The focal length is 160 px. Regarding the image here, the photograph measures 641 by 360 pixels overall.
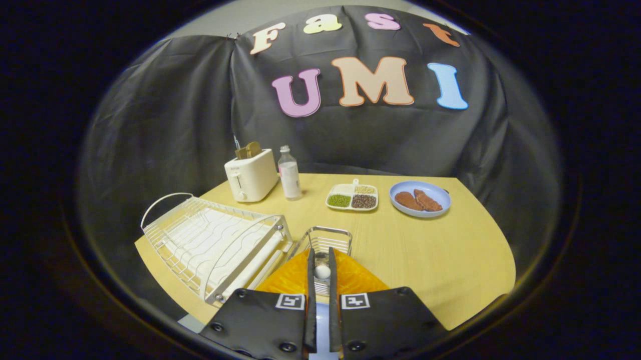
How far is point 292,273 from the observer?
96 mm

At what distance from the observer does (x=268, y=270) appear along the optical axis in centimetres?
27.8

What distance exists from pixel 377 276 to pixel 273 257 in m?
0.208

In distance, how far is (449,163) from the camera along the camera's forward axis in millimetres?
569

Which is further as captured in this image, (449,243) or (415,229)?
(415,229)

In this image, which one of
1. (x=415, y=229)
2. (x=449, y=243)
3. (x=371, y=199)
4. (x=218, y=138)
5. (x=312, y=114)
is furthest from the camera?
(x=218, y=138)

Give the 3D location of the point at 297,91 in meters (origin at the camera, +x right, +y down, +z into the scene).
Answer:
(-0.139, -0.577, 0.719)

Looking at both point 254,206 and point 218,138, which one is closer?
point 254,206

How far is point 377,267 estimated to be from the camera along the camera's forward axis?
26.5cm

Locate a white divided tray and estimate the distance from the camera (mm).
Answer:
[352,196], 490 mm

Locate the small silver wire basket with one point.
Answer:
(325, 237)

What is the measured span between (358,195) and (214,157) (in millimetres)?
918

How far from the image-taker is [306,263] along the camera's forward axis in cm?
11.0

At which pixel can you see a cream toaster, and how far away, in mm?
(251,174), 500 mm

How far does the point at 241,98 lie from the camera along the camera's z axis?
0.842m

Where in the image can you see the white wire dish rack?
(215, 242)

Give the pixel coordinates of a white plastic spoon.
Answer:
(322,271)

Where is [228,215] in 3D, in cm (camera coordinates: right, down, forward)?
(-30.1, 10.6, 45.1)

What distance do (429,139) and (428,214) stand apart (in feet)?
1.456

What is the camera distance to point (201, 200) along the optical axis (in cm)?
44.3

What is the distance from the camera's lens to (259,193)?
1.754ft

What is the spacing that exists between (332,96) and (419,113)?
409mm

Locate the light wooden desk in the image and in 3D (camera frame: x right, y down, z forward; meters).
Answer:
[441, 254], at (0.244, 0.162, 0.245)
